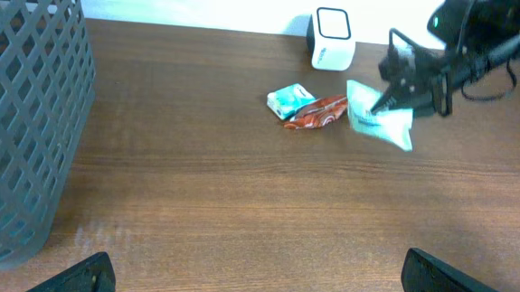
If you want to line up with the basket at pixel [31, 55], is it a left or a right move? left
How much more forward travel do the fingers need to be level with the basket? [millimeters] 222
In the gripper's frame of reference, is the basket up or down from the jaws' axis, and how much? [millimeters] Count up as positive. 43
